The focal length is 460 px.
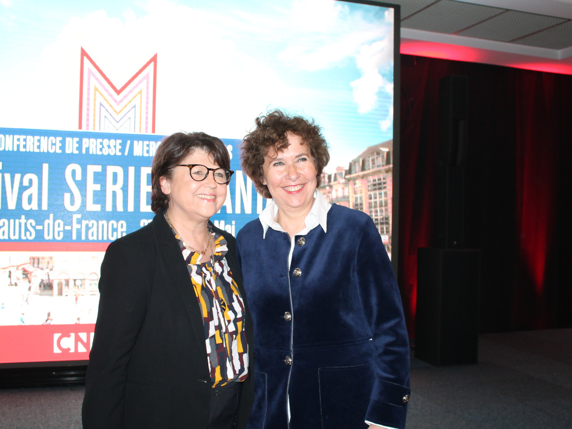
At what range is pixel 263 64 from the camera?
3.29 m

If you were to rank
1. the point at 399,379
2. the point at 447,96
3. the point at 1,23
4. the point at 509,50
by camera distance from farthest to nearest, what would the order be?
the point at 509,50 > the point at 447,96 > the point at 1,23 > the point at 399,379

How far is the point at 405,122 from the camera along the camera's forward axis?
4.83 m

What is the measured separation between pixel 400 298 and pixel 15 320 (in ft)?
8.81

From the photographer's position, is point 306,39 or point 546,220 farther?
point 546,220

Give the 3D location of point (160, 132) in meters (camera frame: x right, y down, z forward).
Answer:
(-0.86, -0.56, 3.13)

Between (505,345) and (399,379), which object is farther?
(505,345)

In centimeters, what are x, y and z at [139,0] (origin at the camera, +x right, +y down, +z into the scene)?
(-99, -145, 310)

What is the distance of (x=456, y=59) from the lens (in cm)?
513

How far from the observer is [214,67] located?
10.5 ft

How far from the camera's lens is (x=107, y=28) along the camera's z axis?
10.0 ft

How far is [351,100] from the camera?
3472 mm

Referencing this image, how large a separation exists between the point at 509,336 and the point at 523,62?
10.3 feet

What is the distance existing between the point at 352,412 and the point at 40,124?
2710 millimetres

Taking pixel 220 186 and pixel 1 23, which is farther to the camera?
pixel 1 23

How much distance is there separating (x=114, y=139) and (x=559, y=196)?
5074 mm

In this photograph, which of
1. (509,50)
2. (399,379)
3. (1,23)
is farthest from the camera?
(509,50)

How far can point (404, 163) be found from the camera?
4865mm

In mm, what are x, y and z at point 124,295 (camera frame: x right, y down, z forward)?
(-414, 208, 1173)

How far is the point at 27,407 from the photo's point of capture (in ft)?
9.61

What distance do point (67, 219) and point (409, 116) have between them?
11.3ft

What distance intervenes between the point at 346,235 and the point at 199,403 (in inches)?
24.2

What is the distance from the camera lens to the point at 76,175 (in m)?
3.05
